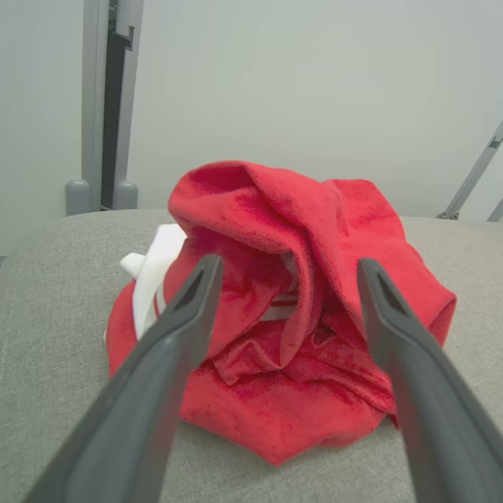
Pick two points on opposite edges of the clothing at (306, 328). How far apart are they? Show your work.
True span ≈ 13.2 cm
Edge pixels: (298, 453), (317, 181)
Span in the image = √((317 − 298)² + (453 − 181)²) = 273 px
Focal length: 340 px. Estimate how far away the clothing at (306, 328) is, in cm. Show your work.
Depth = focal length × true span ÷ span in the image = 340 × 13.2 ÷ 273 = 16.4 cm
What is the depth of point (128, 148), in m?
0.599
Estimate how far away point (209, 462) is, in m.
0.176
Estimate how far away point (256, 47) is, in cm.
59.5
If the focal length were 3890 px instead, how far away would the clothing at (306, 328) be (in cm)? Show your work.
Depth = focal length × true span ÷ span in the image = 3890 × 13.2 ÷ 273 = 188.1 cm
